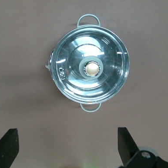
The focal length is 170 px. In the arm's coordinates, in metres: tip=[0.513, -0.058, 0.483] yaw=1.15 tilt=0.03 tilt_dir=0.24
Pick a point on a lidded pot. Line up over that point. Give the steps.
Lidded pot: at (89, 69)
Spot straight below the gripper: (72, 69)
Error right in the image ≈ 0.046 m
Error up in the image ≈ 0.019 m
Image right, in the arm's axes = (cos(yaw), sin(yaw)) = (cos(1.15), sin(1.15)) = (0.408, 0.913)
Image up, in the arm's axes = (-sin(yaw), cos(yaw)) = (-0.913, 0.408)
Move = error right × image right + error up × image up = 0.046 × (0.408, 0.913) + 0.019 × (-0.913, 0.408) = (0.001, 0.050) m
Target = tip + move = (0.513, -0.058) + (0.001, 0.050) = (0.514, -0.008) m
Length of the move = √(0.001² + 0.050²) = 0.050 m
Lined up already (within 0.02 m)? 0.050 ≥ 0.02, so no
